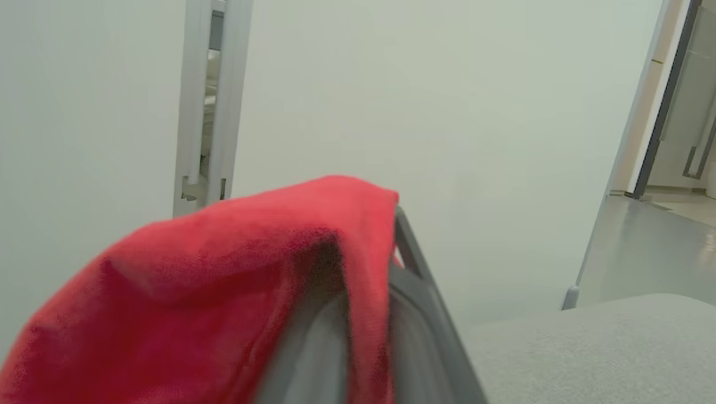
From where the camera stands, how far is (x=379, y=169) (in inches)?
31.50

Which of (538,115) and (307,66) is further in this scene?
(538,115)

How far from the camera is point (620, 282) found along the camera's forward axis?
2.16m

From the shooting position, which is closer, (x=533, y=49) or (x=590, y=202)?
(x=533, y=49)

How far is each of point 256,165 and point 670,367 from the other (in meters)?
0.68

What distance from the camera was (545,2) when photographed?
84.9 cm

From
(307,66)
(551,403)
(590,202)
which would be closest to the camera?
(551,403)

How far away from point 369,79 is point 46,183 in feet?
1.63

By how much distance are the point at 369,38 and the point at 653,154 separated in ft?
13.69

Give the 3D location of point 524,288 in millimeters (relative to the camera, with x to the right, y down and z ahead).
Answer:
(427, 221, 1132)

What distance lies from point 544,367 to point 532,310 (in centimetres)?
66.2

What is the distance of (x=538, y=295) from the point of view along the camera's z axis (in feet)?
3.85

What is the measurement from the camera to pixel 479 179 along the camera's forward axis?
928 millimetres

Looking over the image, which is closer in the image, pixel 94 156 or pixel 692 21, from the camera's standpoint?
pixel 94 156

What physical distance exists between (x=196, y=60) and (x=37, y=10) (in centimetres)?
19.1

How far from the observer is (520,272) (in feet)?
3.62

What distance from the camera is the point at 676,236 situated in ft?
9.93

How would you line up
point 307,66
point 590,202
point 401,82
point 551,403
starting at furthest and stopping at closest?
point 590,202
point 401,82
point 307,66
point 551,403

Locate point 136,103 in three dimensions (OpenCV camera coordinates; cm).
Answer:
(-30.3, -13.4, 58.4)

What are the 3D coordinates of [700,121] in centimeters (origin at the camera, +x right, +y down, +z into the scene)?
(324.2, -75.6, 403.8)

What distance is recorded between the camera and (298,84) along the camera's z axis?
0.68m

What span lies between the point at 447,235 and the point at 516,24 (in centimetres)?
44.8

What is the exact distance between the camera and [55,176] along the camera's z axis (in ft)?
1.86
